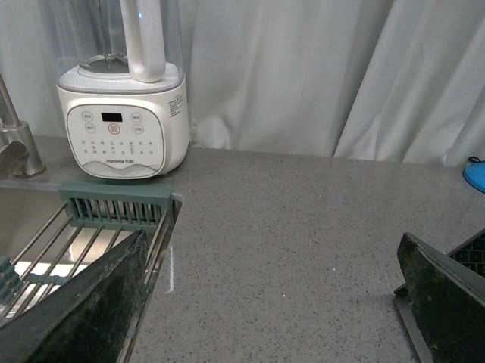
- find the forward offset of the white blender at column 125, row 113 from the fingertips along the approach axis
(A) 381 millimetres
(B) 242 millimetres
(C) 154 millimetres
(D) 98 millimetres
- (A)
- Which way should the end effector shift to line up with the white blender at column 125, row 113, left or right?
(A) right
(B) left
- (B)
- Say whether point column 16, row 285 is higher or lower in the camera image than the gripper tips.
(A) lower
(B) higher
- (A)
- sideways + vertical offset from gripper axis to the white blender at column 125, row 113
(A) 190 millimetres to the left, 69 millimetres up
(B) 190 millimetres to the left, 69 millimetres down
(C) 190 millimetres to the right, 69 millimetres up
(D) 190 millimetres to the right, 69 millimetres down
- (B)
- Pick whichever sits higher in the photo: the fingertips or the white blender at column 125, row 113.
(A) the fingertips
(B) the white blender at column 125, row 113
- (B)
